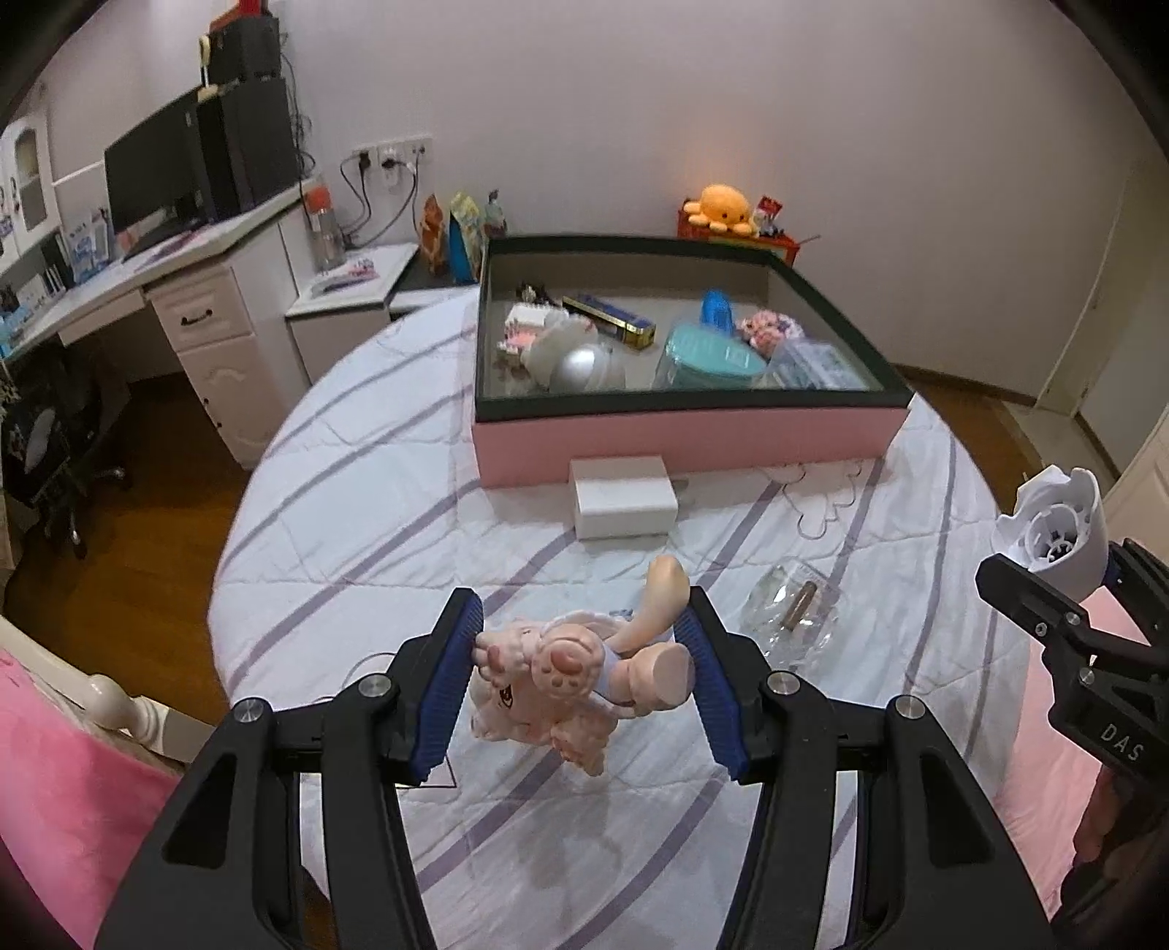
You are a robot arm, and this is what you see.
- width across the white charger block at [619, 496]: 2.0 inches
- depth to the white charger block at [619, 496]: 8.6 inches
